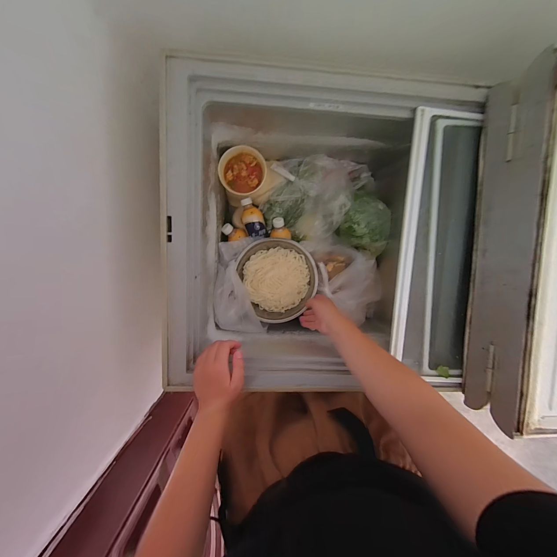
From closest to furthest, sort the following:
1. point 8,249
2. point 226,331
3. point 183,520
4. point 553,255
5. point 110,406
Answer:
point 8,249, point 183,520, point 553,255, point 110,406, point 226,331

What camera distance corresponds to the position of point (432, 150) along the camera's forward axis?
46.3 cm

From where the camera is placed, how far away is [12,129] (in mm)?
271

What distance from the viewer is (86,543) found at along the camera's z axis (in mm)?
411

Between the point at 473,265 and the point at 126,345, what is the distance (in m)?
0.693

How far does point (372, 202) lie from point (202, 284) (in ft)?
1.603

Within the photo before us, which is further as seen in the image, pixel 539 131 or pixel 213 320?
pixel 213 320

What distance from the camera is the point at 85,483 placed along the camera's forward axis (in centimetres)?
42.8

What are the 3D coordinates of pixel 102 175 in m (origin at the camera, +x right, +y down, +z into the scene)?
(-0.297, -0.174, 0.424)

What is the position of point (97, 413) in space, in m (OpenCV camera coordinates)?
(-0.310, 0.231, 0.429)

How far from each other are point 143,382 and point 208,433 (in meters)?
0.315

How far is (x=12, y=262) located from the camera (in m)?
0.249

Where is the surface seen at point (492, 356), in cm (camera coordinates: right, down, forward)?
(36.3, 13.2, 42.5)

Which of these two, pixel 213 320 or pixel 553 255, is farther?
pixel 213 320

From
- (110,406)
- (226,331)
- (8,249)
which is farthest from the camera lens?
(226,331)

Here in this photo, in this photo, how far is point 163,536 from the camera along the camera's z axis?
0.297 metres

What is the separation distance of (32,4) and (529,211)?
700mm

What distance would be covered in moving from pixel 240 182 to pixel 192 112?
0.244 meters

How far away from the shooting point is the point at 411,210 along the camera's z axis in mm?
461

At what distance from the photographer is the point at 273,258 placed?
2.262 ft

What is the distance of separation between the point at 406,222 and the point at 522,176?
166mm

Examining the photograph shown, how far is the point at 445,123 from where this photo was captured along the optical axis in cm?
46.1
